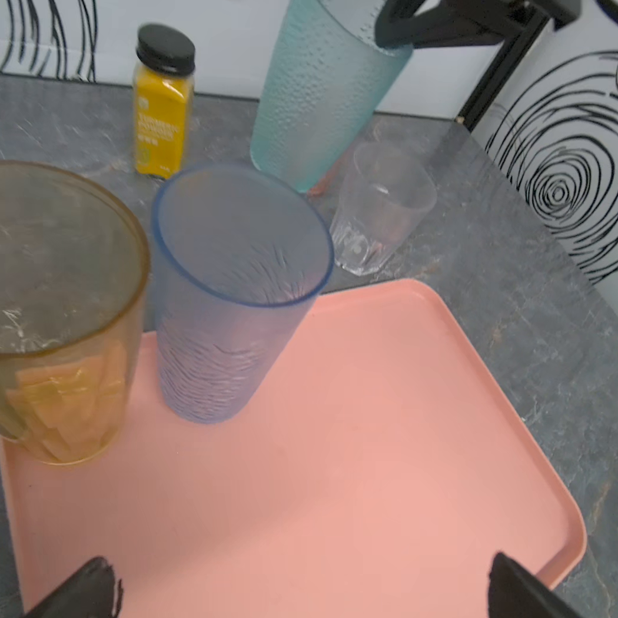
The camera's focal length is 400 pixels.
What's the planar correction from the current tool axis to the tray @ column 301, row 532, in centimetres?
right: 0.1 / down: 12.9

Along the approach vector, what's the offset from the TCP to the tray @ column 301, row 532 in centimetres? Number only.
12.0

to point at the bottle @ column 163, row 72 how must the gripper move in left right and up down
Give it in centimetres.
left: 10.2 / up: 12.9

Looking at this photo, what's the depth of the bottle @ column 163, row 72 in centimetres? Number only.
29.9

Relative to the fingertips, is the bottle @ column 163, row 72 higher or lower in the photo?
higher

